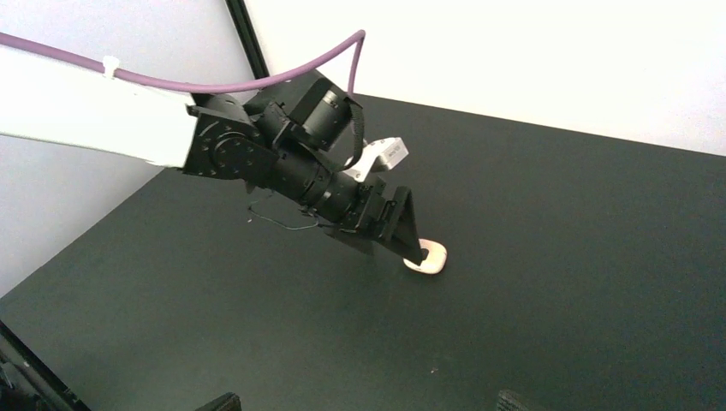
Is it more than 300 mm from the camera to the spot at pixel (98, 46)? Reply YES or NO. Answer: YES
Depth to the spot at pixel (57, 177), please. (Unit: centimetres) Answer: 64.1 cm
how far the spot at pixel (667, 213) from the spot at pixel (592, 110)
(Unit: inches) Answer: 8.1 in
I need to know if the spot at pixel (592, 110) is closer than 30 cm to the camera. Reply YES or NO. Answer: NO
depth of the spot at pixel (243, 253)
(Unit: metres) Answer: 0.558 m
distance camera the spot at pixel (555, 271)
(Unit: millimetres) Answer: 461 mm
